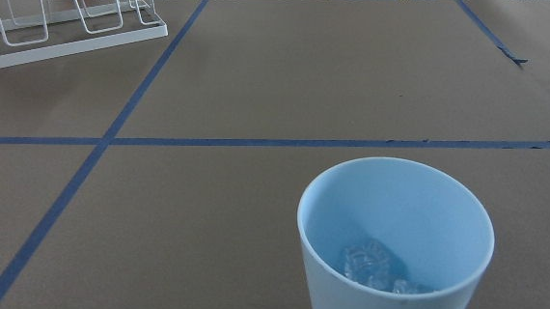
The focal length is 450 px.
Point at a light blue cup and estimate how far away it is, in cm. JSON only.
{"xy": [401, 203], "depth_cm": 21.3}
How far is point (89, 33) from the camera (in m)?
0.555
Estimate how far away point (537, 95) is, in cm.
44.2
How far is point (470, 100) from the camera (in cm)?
43.2
